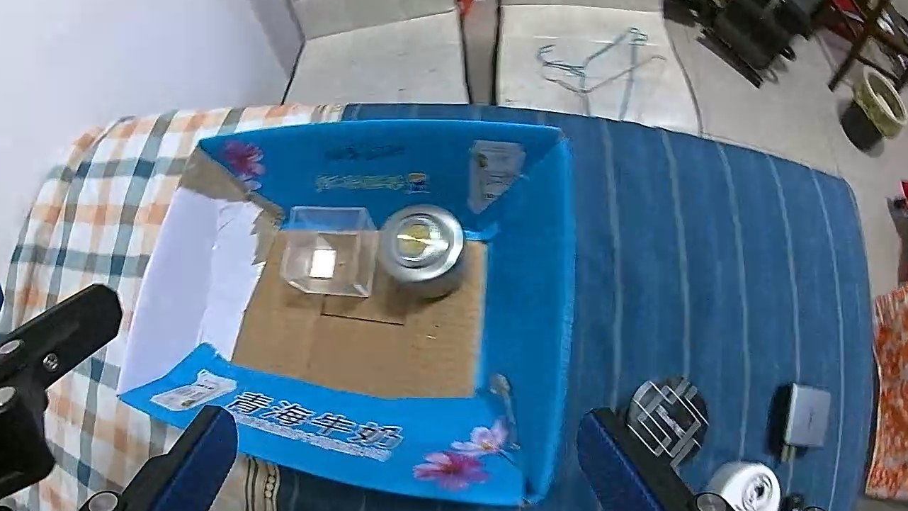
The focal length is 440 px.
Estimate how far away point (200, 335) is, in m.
0.398
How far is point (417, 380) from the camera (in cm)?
36.4
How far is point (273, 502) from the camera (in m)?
0.367
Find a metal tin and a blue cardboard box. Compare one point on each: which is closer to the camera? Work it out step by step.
Metal tin: pixel (422, 237), depth ≈ 33.8 cm
Blue cardboard box: pixel (477, 448), depth ≈ 28.1 cm
Comparison: 28.1 < 33.8
Closer to the camera: blue cardboard box
